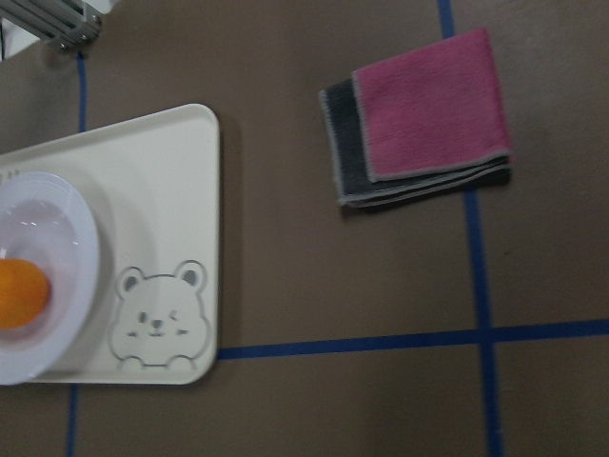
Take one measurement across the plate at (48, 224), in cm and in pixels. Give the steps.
True size ~ 20.0 cm
Edges: (49, 173), (49, 367)
Size in pixels = 367 - 173 = 194 px
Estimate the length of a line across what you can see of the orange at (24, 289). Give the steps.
True size ~ 6.7 cm
Edges: (24, 260), (24, 324)
Size in pixels = 324 - 260 = 64 px
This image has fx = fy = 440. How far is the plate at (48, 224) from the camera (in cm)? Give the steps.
Distance from the camera = focal length * true size / size in pixels = 440 * 20.0 / 194 = 45.4 cm
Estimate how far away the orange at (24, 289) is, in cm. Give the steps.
Distance from the camera = focal length * true size / size in pixels = 440 * 6.7 / 64 = 46.1 cm
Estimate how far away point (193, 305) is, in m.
0.407
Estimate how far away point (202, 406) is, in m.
0.391
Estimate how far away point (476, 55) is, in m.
0.334
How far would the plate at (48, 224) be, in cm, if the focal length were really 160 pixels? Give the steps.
Distance from the camera = focal length * true size / size in pixels = 160 * 20.0 / 194 = 16.5 cm
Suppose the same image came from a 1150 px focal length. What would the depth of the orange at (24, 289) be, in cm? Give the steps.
Distance from the camera = focal length * true size / size in pixels = 1150 * 6.7 / 64 = 120.4 cm
